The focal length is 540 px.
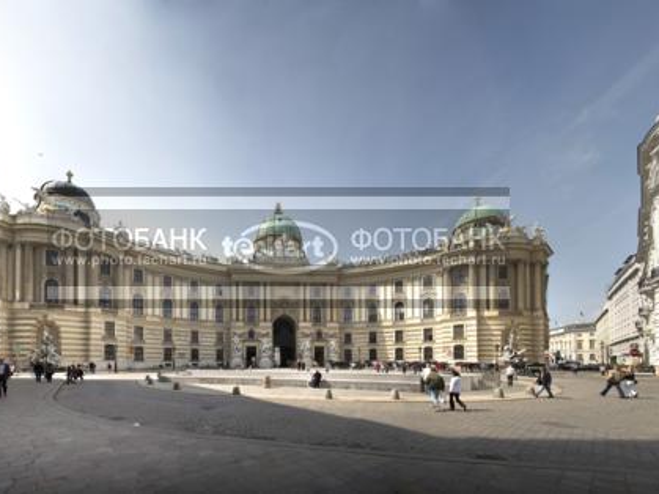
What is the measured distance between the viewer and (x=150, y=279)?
76321 millimetres

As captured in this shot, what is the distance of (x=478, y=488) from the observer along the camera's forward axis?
9.31 meters

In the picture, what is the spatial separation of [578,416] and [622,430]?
12.1 ft

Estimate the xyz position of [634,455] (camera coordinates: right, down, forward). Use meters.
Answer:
(6.70, 4.62, 12.76)

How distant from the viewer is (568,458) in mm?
12203

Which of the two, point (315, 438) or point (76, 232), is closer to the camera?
point (315, 438)

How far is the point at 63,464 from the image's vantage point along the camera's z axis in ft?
32.8

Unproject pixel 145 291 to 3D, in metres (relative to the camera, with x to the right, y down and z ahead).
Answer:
(-26.21, 6.38, 75.35)

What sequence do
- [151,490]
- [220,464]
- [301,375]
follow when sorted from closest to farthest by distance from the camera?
[151,490]
[220,464]
[301,375]

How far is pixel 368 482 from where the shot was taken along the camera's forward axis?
9441 mm

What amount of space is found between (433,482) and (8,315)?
2452 inches

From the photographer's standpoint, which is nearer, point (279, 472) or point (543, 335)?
point (279, 472)

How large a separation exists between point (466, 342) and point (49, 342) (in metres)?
54.1

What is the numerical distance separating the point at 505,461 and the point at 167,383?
105 feet

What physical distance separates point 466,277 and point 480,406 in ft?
197

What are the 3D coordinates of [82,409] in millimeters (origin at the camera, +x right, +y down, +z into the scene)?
(-9758, 6435, 20696)

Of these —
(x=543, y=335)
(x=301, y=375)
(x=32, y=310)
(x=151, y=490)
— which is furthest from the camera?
(x=543, y=335)

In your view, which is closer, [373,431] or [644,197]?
[373,431]

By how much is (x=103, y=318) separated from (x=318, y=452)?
61.1 m

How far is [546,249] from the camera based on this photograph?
83.1 metres

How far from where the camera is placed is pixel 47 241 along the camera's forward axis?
206ft

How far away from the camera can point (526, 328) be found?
77715 mm

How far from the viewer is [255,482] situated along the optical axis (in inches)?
360
